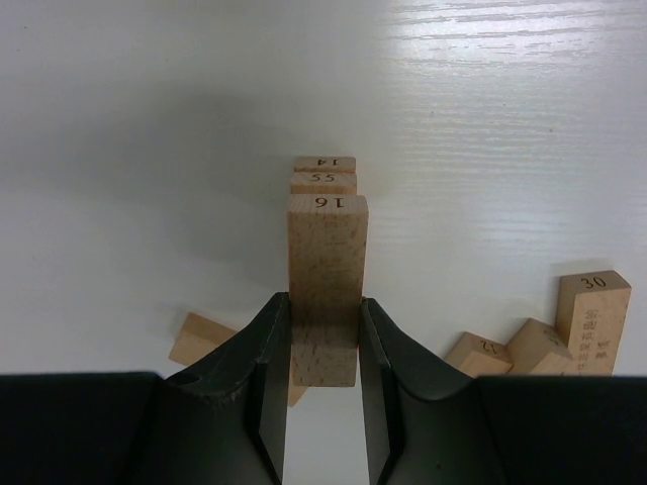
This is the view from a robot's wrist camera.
- estimated depth of the spot at [123, 240]: 0.191 meters
- spatial distance the spot at [446, 26] to the spot at [123, 240]: 0.168 meters
- the spot at [163, 205] distance from viewpoint: 0.180 meters
- distance from the spot at [452, 155] to the spot at [475, 136]: 0.011 meters
- depth of the spot at [154, 302]: 0.209 meters
